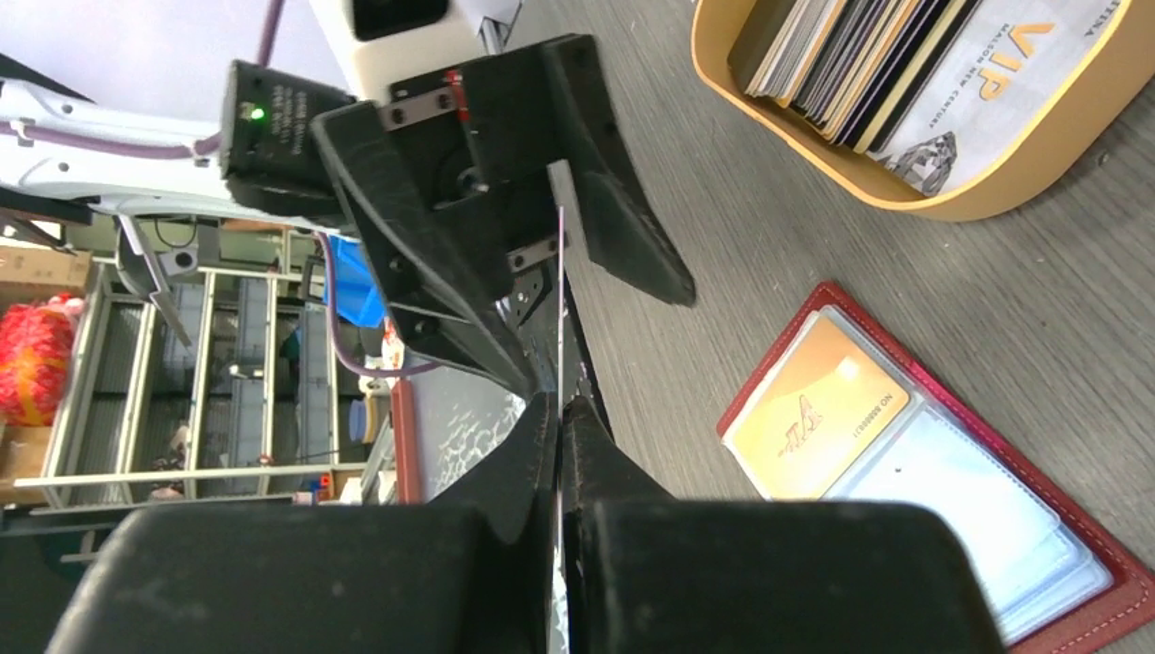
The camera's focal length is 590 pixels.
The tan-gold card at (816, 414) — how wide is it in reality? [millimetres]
54 mm
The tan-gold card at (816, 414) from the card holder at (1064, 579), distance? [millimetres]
103 mm
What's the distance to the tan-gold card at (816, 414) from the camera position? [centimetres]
26.7 cm
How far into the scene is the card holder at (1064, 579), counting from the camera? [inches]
7.1 in
